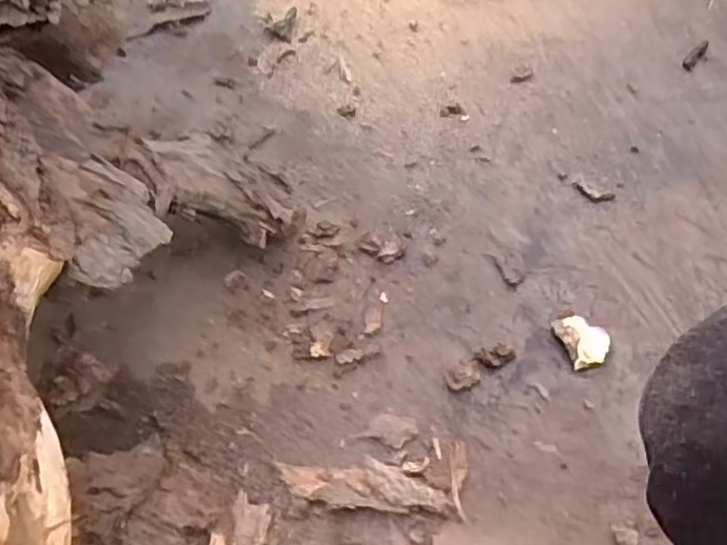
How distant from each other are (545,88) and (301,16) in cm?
44.1

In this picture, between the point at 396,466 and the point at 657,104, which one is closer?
the point at 396,466

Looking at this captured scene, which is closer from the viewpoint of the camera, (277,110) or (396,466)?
(396,466)

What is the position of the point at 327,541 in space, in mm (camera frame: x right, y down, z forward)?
(-35, 262, 661)

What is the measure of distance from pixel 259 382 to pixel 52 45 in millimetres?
494

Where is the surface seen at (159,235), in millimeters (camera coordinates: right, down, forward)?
(-166, -30, 553)

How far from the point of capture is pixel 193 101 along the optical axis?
3.524 feet

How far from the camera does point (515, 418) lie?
72.0 centimetres

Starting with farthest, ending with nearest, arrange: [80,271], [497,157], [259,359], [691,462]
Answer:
1. [497,157]
2. [259,359]
3. [80,271]
4. [691,462]

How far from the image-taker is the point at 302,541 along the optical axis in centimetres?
66.6

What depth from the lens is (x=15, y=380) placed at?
1.386 ft

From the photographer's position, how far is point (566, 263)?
2.724 feet

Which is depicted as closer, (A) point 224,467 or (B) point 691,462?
(B) point 691,462

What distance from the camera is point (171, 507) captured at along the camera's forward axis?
2.216 ft

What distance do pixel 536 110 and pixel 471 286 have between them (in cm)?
34.5

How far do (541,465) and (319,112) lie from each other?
615mm

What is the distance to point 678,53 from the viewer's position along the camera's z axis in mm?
1038

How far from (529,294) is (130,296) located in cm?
48.9

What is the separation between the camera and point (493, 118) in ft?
3.238

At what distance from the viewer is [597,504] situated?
0.653 metres

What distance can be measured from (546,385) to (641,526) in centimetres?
16.4

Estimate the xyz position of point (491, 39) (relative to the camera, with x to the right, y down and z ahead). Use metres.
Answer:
(0.209, -0.382, 1.111)

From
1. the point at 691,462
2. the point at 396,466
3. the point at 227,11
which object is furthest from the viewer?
the point at 227,11
